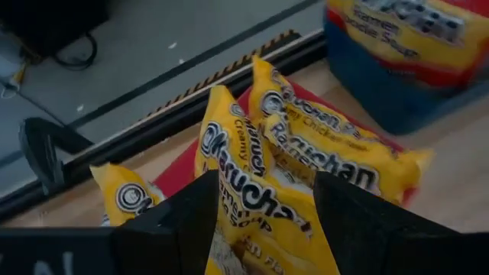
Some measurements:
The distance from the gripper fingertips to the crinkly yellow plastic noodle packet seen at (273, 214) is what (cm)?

2.4

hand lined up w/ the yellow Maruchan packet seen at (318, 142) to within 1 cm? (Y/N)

N

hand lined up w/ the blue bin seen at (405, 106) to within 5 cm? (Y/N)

N

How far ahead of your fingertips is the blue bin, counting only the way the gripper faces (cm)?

8.1

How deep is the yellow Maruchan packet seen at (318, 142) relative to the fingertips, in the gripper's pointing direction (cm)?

3.9

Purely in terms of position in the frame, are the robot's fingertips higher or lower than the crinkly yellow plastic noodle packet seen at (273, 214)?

higher

